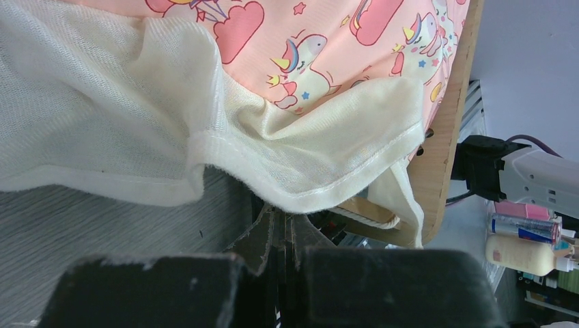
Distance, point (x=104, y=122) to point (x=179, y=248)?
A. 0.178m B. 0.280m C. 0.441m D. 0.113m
A
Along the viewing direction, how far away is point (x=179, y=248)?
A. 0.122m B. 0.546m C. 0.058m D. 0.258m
D
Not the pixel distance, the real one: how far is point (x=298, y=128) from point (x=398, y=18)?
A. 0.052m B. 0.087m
B
